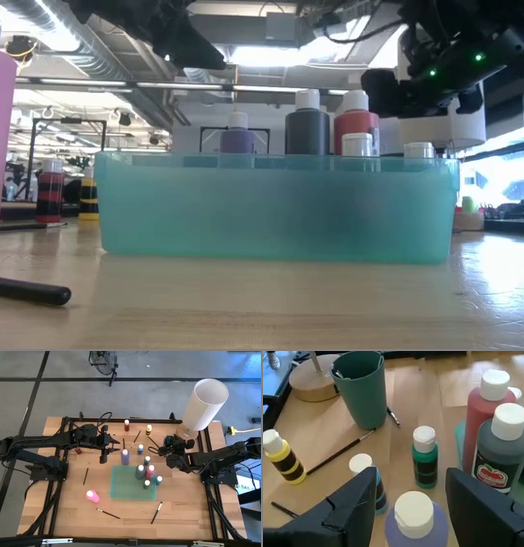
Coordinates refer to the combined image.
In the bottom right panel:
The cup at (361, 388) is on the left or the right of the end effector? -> left
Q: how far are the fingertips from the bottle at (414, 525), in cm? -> roughly 7.3 centimetres
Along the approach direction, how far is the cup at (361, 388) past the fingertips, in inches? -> roughly 11.4 inches
